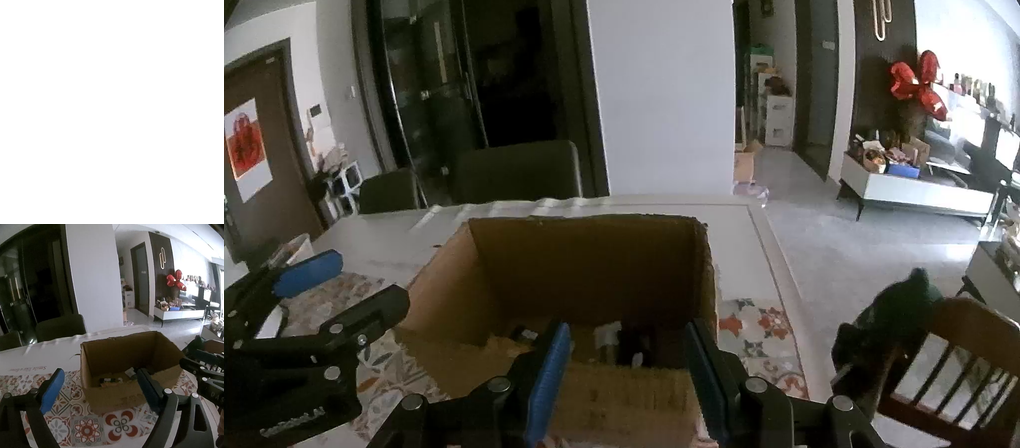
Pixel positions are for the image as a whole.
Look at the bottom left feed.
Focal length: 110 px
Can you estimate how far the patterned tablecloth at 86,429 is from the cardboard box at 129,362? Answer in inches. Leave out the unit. 9.8
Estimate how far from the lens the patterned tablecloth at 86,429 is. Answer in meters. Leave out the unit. 0.191
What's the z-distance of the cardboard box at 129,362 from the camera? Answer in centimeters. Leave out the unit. 34.2
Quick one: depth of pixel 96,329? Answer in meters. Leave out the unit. 1.486
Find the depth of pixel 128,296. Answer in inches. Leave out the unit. 133.3
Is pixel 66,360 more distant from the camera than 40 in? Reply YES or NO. NO.
